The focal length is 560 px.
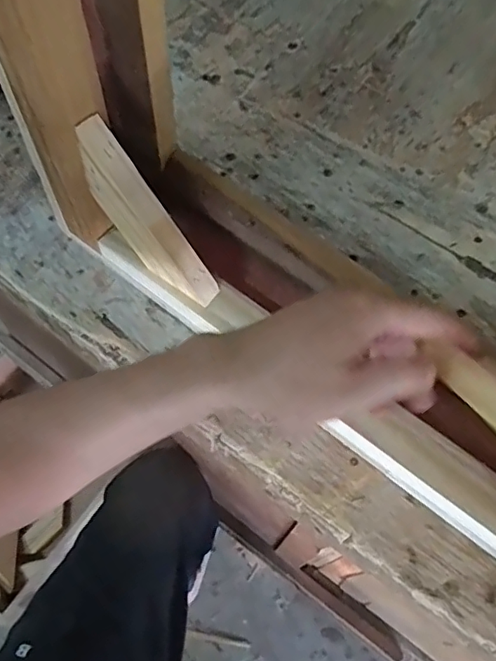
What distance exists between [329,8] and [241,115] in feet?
0.605

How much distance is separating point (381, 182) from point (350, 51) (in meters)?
0.172

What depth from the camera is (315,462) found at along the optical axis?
404mm

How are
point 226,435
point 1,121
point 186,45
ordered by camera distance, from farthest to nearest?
point 186,45 > point 1,121 > point 226,435

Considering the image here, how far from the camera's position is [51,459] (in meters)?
0.301

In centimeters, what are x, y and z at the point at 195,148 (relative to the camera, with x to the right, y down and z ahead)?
(-5.2, -16.9, 53.7)

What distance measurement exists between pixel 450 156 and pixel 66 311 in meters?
0.378

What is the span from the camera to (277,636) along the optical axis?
1004 mm

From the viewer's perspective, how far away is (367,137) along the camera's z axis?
0.551 meters

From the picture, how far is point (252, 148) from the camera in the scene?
1.778 ft

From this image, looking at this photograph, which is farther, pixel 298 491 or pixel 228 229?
pixel 228 229

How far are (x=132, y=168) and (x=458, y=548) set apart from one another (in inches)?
13.27

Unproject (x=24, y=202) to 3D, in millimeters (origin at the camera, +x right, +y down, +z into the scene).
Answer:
(-204, -115, 503)

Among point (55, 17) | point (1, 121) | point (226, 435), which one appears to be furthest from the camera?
point (1, 121)

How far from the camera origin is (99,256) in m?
0.470

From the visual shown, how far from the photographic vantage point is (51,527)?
40.37 inches

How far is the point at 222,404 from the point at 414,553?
18.5 cm

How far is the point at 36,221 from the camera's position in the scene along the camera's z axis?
1.621 ft

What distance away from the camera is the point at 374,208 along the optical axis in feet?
1.689

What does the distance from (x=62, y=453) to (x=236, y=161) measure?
1.113 feet

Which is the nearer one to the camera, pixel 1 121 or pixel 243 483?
pixel 1 121

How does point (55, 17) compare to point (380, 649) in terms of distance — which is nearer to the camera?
point (55, 17)

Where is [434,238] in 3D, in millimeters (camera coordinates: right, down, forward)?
(160, -77, 503)
